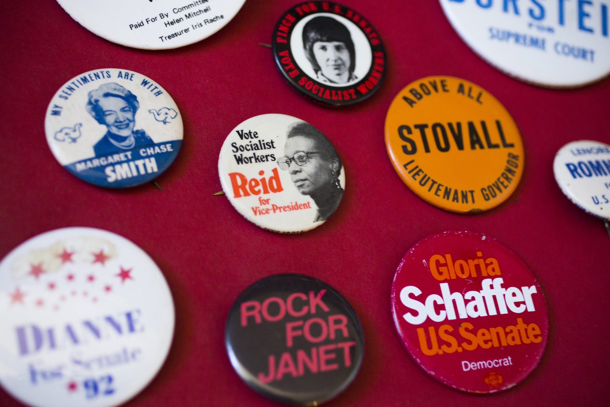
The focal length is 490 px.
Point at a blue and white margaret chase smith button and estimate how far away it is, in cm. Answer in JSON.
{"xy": [114, 128], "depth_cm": 13.8}
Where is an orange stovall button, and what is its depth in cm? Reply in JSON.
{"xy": [454, 144], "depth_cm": 16.7}
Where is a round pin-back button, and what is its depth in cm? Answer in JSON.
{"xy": [469, 312], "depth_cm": 14.7}
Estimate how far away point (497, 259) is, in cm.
15.5
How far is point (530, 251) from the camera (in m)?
0.16
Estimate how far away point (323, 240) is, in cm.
14.8
